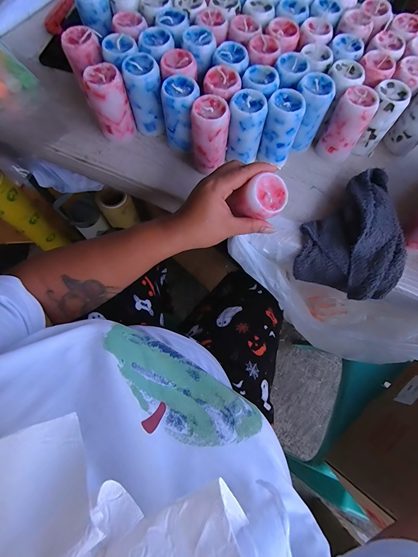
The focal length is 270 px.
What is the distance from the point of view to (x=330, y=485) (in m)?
0.615

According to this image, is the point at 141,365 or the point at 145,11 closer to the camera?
the point at 141,365

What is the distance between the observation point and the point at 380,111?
1.254 ft

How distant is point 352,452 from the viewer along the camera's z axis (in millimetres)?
515

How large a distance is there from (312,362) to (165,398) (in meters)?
0.969

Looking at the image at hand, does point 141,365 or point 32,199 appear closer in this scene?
point 141,365

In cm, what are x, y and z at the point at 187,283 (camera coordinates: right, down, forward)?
(-8.9, 1.9, 112.1)

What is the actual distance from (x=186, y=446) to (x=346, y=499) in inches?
22.93

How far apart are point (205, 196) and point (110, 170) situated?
0.724ft

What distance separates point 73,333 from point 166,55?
0.388 meters

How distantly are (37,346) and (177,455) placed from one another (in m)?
0.133

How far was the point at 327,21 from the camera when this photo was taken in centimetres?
42.1

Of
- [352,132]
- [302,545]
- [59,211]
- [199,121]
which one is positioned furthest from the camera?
[59,211]

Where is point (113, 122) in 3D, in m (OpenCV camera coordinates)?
(-0.142, -0.231, 0.405)

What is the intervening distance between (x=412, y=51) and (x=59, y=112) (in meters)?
0.564

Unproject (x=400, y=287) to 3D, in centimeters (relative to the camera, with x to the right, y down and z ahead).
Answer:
(27.3, 1.3, 39.1)

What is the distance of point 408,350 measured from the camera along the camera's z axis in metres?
0.419

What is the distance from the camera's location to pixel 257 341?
0.481 metres

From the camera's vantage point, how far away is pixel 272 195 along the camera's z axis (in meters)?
0.316

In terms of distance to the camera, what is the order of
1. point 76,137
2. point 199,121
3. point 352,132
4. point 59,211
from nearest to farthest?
1. point 199,121
2. point 352,132
3. point 76,137
4. point 59,211

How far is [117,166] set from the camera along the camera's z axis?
0.442 metres

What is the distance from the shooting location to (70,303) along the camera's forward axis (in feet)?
1.052

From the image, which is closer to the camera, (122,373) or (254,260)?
(122,373)
